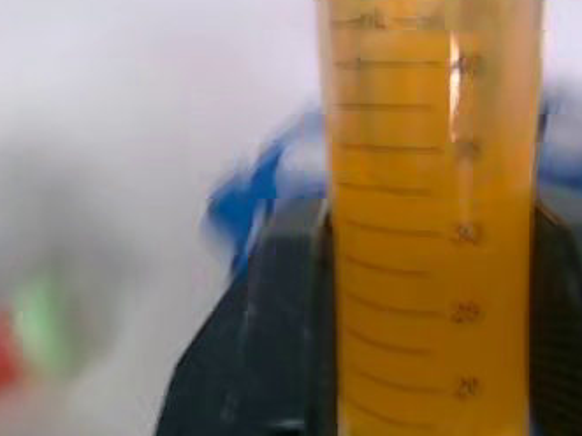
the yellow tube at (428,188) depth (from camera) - 74 mm
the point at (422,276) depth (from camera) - 77 mm
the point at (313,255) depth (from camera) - 77 mm
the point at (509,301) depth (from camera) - 80 mm
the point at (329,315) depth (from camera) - 82 mm
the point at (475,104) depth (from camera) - 71 mm
